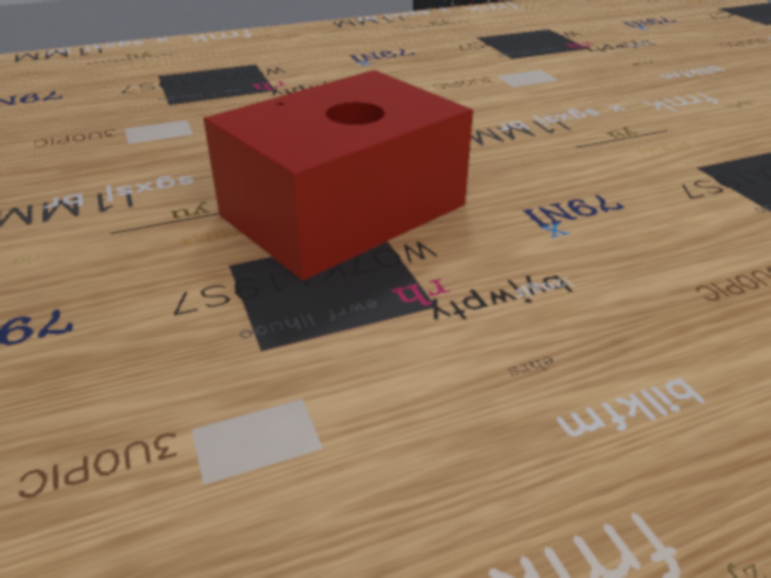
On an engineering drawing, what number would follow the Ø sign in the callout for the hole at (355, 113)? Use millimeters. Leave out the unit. 30
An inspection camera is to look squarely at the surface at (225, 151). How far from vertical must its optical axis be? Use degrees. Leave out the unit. 90
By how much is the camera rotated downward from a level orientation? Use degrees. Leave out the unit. 37
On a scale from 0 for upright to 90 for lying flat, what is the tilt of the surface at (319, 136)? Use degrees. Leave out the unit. 90
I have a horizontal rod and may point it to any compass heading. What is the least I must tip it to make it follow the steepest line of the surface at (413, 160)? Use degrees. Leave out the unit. 90
